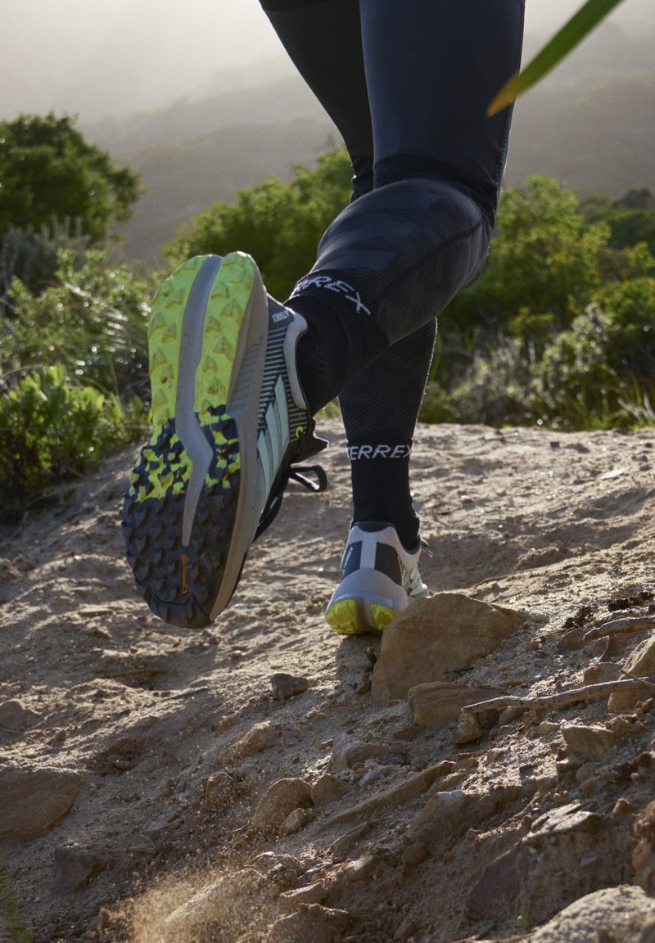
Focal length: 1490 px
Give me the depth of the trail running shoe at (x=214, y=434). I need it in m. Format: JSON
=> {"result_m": 1.19}
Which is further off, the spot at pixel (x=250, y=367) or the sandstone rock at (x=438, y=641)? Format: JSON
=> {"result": "sandstone rock at (x=438, y=641)"}
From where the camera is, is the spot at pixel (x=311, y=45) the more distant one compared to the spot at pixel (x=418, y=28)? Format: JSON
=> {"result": true}
